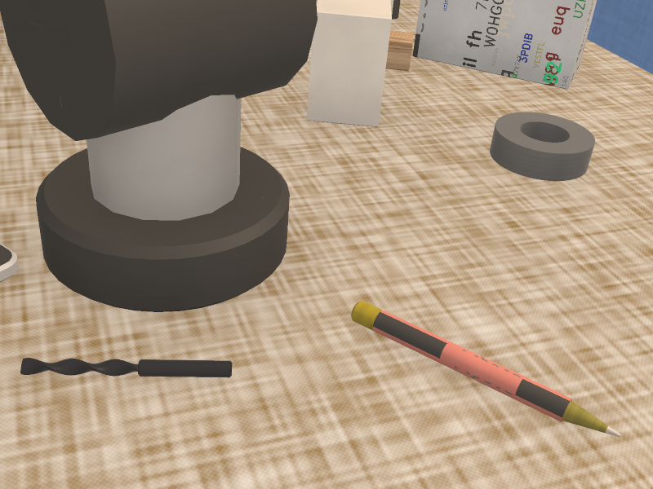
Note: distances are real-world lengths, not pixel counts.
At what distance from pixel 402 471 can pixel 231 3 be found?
0.616ft

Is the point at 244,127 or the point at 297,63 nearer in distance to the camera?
the point at 297,63

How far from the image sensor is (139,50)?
278 mm

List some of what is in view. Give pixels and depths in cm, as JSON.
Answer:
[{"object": "pen", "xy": [477, 367], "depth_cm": 31.9}, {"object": "box", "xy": [348, 61], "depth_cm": 51.1}]

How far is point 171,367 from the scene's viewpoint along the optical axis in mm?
309

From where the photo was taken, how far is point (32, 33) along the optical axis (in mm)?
312

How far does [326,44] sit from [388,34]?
0.041m

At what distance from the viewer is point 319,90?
0.523 meters

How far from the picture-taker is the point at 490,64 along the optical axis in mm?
642

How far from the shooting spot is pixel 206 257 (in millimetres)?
333

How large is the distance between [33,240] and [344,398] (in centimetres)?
18.3

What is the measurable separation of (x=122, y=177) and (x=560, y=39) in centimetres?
40.7

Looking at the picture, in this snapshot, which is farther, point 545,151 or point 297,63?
point 545,151

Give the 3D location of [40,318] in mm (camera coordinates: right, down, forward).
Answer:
(-124, 32, 337)

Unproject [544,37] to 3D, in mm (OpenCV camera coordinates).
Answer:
(172, -163, 614)

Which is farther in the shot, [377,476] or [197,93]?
[197,93]

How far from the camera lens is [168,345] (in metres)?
0.329

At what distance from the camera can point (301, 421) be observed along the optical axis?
0.297 m
